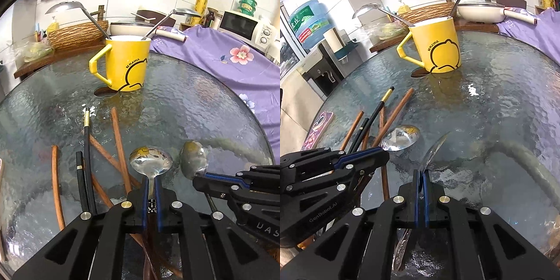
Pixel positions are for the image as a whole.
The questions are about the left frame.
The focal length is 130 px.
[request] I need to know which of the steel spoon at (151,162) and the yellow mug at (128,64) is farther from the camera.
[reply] the yellow mug
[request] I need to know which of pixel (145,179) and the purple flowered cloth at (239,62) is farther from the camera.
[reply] the purple flowered cloth at (239,62)
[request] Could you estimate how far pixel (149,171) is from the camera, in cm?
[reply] 13.0 centimetres
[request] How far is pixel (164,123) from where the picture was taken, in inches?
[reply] 8.0 inches
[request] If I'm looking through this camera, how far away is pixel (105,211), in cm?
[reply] 11.5 centimetres
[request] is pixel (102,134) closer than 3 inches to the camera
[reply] no
